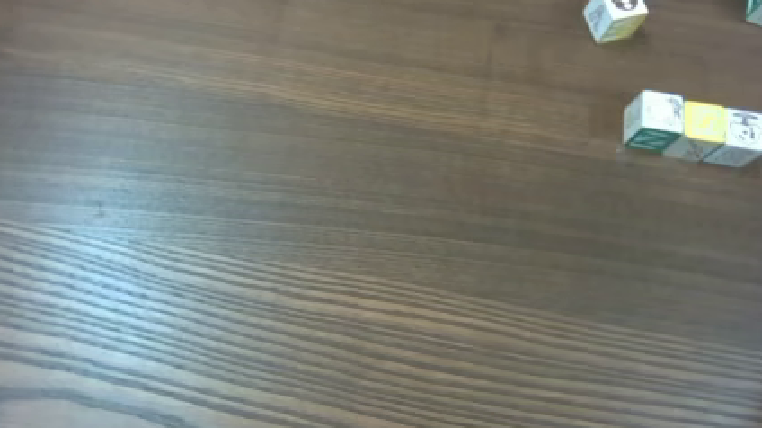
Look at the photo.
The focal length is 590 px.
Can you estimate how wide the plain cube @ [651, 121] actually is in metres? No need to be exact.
0.04 m
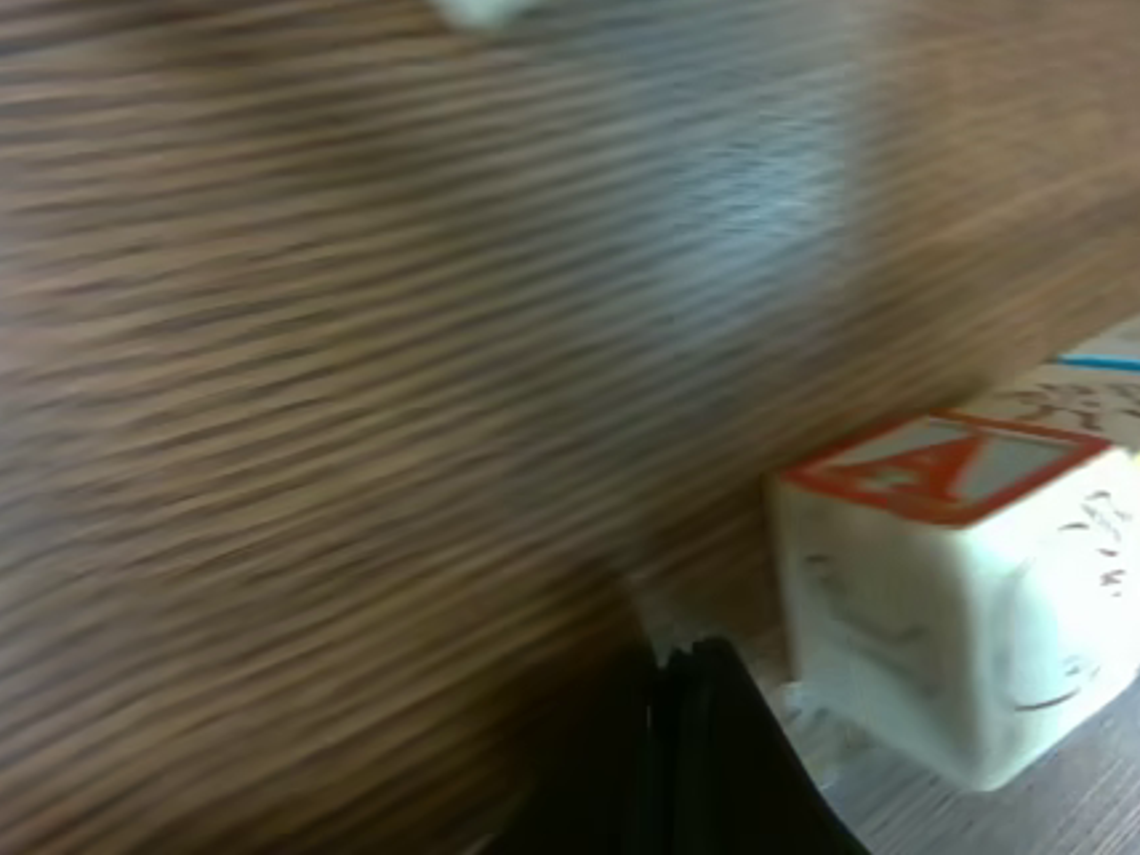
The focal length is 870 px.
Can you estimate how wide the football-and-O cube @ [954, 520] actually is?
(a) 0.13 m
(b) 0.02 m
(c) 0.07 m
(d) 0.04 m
d
